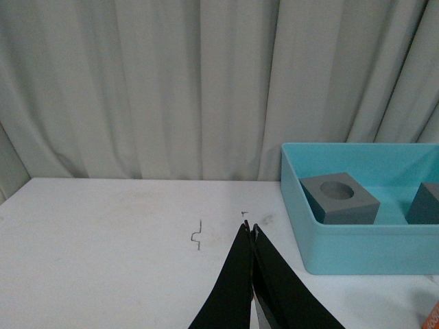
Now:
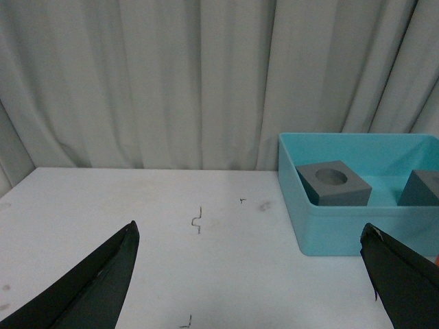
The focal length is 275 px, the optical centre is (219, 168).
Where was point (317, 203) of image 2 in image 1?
[322, 220]
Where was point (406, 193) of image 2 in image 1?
[415, 207]
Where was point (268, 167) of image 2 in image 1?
[270, 178]
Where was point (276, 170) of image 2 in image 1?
[279, 181]
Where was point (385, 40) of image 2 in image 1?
[393, 47]
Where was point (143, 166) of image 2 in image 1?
[141, 176]
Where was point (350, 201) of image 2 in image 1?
[357, 216]
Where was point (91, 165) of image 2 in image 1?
[88, 175]
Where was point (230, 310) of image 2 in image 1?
out of view
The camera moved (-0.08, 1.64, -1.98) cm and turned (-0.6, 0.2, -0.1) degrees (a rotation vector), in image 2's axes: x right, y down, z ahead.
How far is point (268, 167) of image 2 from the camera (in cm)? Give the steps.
Match in image 1: (270, 178)
Lens distortion: small
With the camera's turn undone = (270, 178) rotated by (0.6, -0.2, 0.1) degrees = (269, 175)
Disparity in y = 175 - 167 = 8 px, too small to triangulate
Estimated depth: about 61.3 cm
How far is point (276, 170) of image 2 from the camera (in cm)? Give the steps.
Match in image 1: (279, 181)
Lens distortion: small
With the camera's turn undone = (279, 181) rotated by (0.6, -0.2, 0.1) degrees = (278, 178)
Disparity in y = 178 - 170 = 8 px, too small to triangulate
Estimated depth: about 61.9 cm
